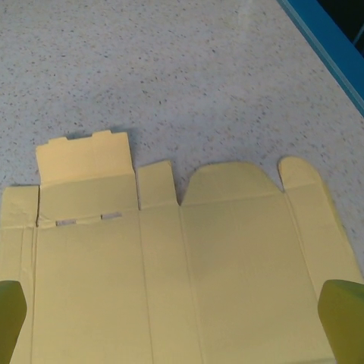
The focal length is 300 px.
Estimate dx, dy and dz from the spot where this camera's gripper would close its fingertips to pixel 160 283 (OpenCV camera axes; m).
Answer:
(-0.016, 0.053, 0.166)

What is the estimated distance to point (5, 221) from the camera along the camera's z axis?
0.285 meters

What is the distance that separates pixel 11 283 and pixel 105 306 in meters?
0.183

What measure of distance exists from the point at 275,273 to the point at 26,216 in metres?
0.242

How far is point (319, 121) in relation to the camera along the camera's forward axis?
324 millimetres

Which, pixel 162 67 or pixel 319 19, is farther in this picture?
pixel 319 19

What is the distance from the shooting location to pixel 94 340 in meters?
0.240

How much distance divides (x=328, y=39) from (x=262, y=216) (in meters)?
0.263

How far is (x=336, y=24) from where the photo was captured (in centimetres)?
39.5

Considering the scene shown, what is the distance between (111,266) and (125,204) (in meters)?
0.060

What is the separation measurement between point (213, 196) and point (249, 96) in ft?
0.430

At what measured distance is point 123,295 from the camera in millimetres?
255

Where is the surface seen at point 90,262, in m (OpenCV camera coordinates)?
(-0.084, 0.074, 0.267)

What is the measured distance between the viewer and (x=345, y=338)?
83mm

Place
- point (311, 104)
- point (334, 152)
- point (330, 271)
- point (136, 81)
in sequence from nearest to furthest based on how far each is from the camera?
point (330, 271)
point (334, 152)
point (311, 104)
point (136, 81)

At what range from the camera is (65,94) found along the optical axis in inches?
13.85

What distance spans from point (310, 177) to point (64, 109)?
0.279 m

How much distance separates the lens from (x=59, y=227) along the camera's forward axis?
282mm

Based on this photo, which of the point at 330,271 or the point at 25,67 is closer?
the point at 330,271

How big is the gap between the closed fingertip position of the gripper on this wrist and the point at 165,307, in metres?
0.173

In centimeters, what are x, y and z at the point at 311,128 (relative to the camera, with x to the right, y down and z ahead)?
(13.6, -5.6, 32.1)

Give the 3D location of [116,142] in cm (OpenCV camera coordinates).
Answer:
(-6.5, -4.0, 29.6)

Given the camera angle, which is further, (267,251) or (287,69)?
(287,69)

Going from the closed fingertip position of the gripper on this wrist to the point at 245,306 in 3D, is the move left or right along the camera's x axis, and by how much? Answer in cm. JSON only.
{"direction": "right", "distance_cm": 5.6}

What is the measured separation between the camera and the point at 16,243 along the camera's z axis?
27.6 cm

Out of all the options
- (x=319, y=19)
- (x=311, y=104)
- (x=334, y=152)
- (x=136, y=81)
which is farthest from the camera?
(x=319, y=19)

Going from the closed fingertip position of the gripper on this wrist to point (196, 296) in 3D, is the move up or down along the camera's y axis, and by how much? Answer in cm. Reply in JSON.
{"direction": "down", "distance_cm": 6.3}
